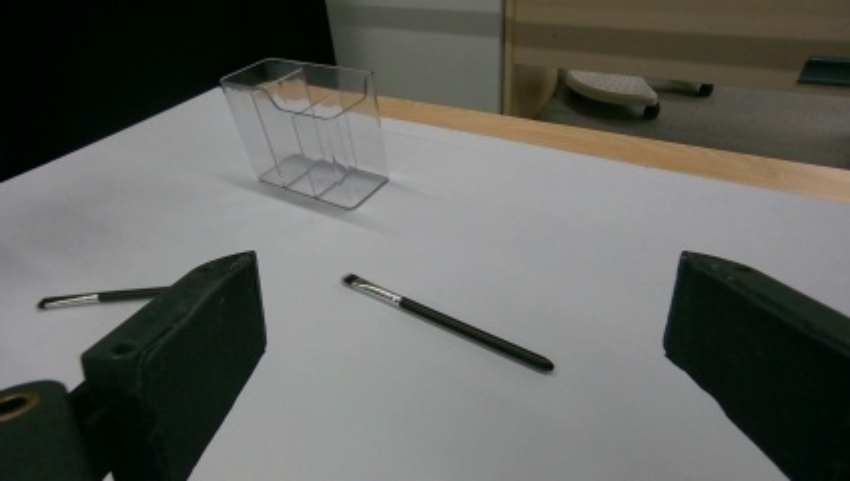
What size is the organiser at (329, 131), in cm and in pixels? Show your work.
Physical span ≈ 12.3 cm
Edges: (294, 60), (316, 197)
Apparent span = √((316 - 294)² + (197 - 60)²) = 139 px
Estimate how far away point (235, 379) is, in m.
0.078
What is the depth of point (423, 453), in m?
0.213
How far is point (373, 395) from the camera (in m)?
0.240
